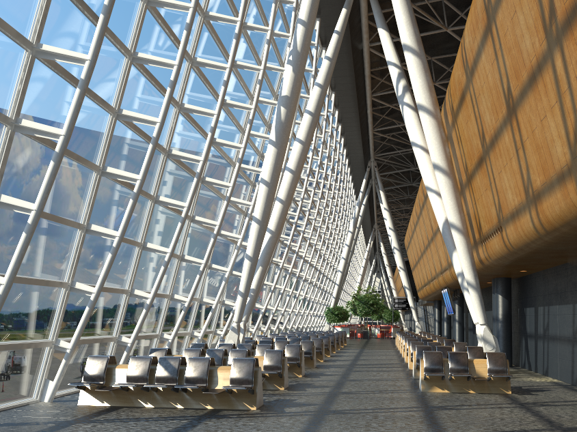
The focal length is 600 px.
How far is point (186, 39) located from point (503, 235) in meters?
8.02

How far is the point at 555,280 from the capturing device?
52.3ft

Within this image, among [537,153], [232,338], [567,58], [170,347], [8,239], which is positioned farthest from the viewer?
[232,338]

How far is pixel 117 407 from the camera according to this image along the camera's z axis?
10241 millimetres

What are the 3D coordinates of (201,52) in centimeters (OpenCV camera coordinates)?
(-210, -393, 1519)

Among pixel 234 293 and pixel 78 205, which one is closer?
pixel 78 205

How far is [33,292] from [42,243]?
86 cm

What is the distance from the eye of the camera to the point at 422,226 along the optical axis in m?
30.7

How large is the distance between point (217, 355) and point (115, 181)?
4.42m

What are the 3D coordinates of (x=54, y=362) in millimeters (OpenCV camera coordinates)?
(-4474, 2803, 11365)

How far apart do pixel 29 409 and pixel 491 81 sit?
33.9 feet

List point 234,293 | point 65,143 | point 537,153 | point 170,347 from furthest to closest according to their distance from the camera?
point 234,293 → point 170,347 → point 537,153 → point 65,143

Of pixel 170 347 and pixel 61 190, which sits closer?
pixel 61 190

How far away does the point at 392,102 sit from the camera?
1715 inches

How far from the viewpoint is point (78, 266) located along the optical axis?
11529 mm

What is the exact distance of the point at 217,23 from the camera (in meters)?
15.8

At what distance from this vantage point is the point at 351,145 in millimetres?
44052

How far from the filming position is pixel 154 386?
32.5 feet

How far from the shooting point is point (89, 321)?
488 inches

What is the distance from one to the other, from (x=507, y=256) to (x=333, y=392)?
5500 millimetres

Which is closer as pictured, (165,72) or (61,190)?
(61,190)

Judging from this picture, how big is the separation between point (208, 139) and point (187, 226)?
136 inches

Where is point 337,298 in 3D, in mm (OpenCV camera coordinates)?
(4240, 7172, 51803)
